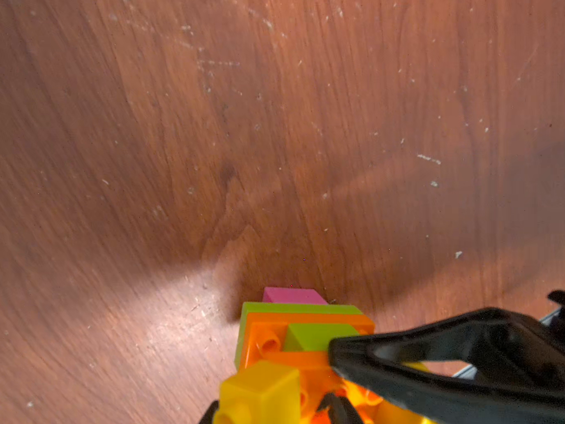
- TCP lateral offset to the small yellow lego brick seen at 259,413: left 6 mm
